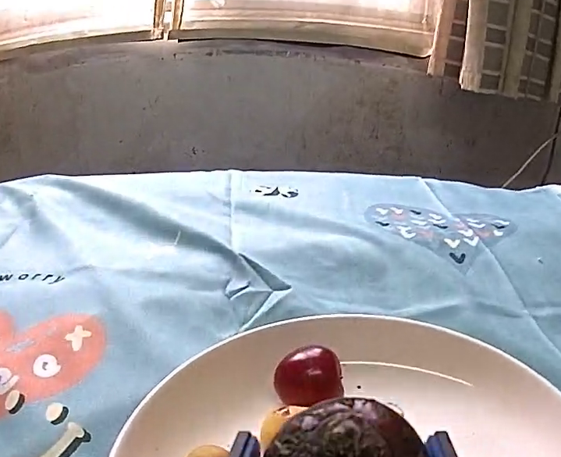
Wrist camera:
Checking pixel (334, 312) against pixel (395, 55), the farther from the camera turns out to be pixel (395, 55).
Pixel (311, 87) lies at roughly 99 cm from the camera.
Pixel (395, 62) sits 98 cm from the camera.
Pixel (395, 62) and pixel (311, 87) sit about 19 cm from each other.
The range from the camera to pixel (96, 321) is 31 cm.
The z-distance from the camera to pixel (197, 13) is 91 cm.
